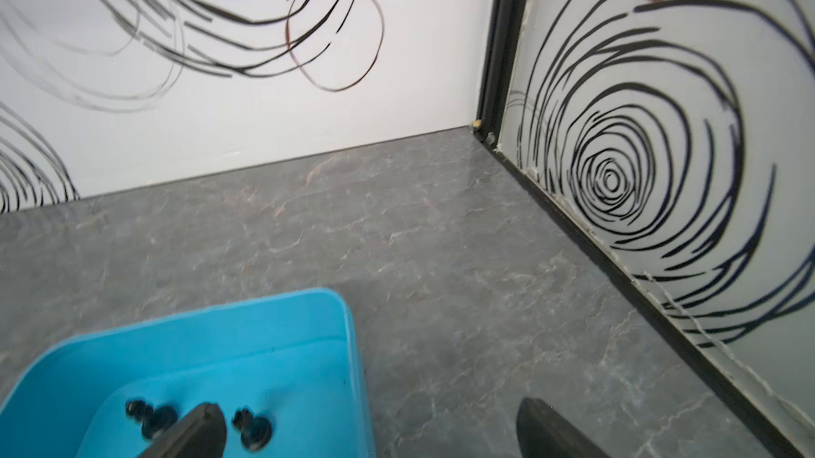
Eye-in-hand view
Prompt: Test item: indicate whether the blue tray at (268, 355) is located left or right of the gripper.
Response: left

Prompt: how far in front of the tool tip is the blue tray, along the approach
Report lengths in millimeters. Number only.
Response: 102

